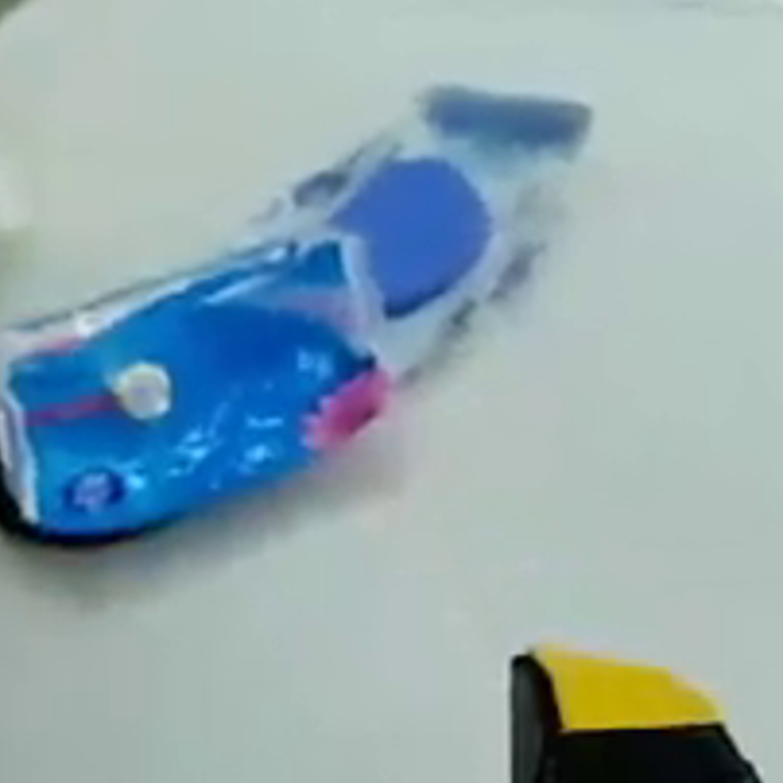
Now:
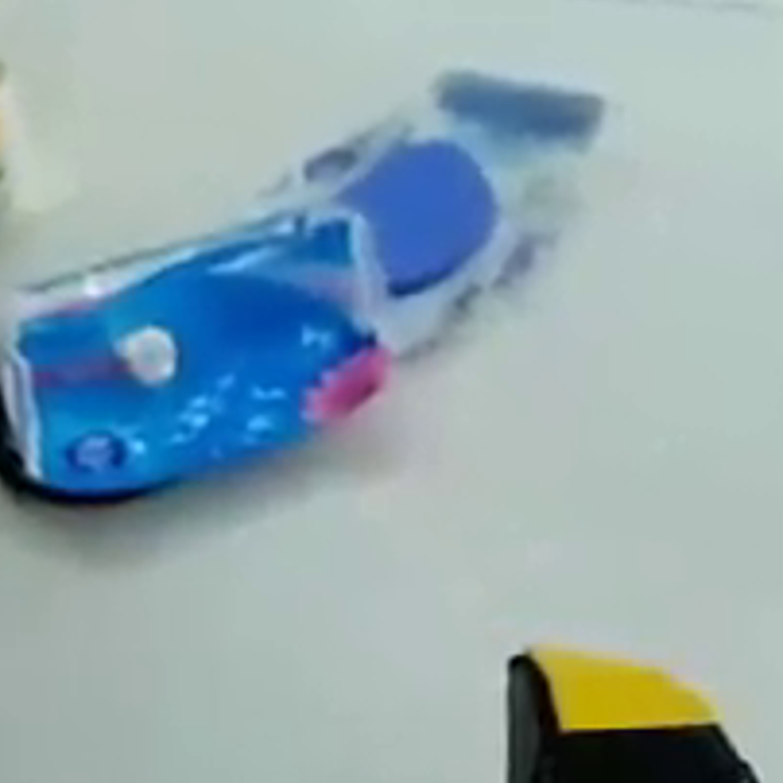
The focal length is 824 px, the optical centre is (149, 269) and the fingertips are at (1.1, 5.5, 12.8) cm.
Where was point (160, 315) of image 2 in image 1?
[153, 349]
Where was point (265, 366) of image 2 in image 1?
[261, 394]
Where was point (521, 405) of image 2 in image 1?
[522, 418]
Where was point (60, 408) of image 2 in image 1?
[55, 448]
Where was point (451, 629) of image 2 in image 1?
[454, 649]
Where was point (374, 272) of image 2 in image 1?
[369, 292]
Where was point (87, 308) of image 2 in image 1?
[78, 345]
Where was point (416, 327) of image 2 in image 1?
[413, 347]
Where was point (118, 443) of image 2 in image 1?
[116, 480]
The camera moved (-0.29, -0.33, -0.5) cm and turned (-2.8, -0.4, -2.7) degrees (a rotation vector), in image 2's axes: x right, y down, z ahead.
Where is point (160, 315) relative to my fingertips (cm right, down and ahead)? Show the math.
Same point in image 1: (153, 349)
Lens distortion: small
With the camera's turn undone = (153, 349) rotated by (2.8, 0.4, 2.7) degrees = (156, 309)
Shift in y = 309 - 315 = -6 px, too small to triangulate
Depth ≈ 29.6 cm
Right of the camera = (x - centre x) × depth / focal length = (160 - 149) × 29.6 / 824 = 0.4 cm
Down from the camera = (y - centre y) × depth / focal length = (315 - 269) × 29.6 / 824 = 1.7 cm
From the fingertips = (right, down, depth) - fingertips = (0.4, 1.7, 29.6) - (1.1, 5.5, 12.8) = (-0.7, -3.8, 16.8) cm
Would the fingertips close on that exact spot? no
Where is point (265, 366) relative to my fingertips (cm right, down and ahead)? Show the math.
Same point in image 1: (261, 394)
Lens distortion: small
With the camera's turn undone = (261, 394) rotated by (2.8, 0.4, 2.7) degrees = (261, 358)
Shift in y = 358 - 366 = -8 px, too small to triangulate
Depth ≈ 28.6 cm
Right of the camera = (x - centre x) × depth / focal length = (265 - 149) × 28.6 / 824 = 4.0 cm
Down from the camera = (y - centre y) × depth / focal length = (366 - 269) × 28.6 / 824 = 3.4 cm
From the fingertips = (right, down, depth) - fingertips = (4.0, 3.4, 28.6) - (1.1, 5.5, 12.8) = (2.9, -2.1, 15.8) cm
Would the fingertips close on that exact spot? no
